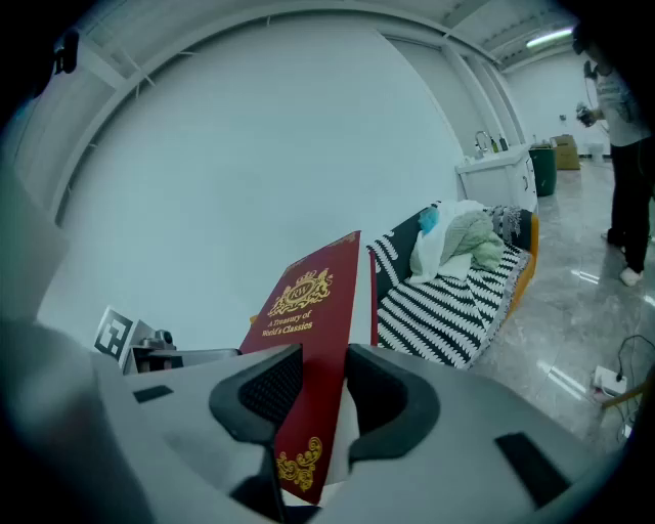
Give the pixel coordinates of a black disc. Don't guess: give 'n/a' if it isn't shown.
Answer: n/a
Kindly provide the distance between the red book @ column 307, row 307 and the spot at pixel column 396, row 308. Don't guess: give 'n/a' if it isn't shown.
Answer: 679 millimeters
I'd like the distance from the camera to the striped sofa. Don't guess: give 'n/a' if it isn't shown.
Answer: 508 millimeters
